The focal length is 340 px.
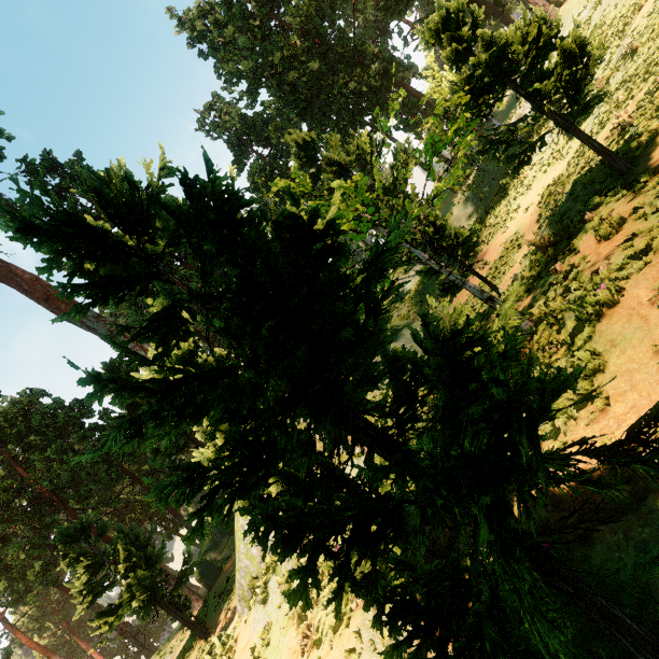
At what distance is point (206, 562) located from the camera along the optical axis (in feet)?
67.3

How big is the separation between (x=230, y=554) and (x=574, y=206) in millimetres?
23987

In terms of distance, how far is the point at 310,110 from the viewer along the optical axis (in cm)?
3585

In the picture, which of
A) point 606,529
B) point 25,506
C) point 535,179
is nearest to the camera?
point 606,529

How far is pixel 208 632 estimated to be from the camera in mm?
16828

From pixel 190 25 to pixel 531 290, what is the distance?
55433 millimetres

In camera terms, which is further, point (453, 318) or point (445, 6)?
point (445, 6)

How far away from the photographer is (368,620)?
5652 millimetres

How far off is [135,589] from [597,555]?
18.4 metres

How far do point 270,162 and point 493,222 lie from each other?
3442 cm

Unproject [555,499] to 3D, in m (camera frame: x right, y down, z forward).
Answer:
(3.16, 2.38, 4.89)

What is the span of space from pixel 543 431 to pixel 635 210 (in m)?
5.58

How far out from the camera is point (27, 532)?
32.4 meters

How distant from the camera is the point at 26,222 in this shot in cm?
225

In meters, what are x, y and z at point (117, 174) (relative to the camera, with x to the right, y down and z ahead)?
(-1.66, -1.22, 2.68)

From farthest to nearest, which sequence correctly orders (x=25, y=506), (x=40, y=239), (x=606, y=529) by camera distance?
(x=25, y=506) → (x=606, y=529) → (x=40, y=239)

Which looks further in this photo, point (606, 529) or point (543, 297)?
point (543, 297)

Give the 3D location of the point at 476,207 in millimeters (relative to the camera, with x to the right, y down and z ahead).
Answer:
(12539, -10455, 29494)

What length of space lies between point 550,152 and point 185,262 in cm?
2723

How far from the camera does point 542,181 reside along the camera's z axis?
69.9 ft

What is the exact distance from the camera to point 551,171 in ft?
68.1

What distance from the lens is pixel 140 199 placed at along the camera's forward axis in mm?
2706
